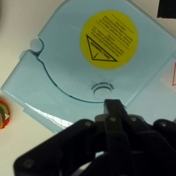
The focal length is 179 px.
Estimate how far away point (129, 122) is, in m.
0.124
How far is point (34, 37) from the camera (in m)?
0.411
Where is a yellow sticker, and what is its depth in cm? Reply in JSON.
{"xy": [109, 39], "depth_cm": 20.6}
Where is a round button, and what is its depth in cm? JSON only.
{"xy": [102, 92], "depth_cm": 21.6}
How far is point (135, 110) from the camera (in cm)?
22.5
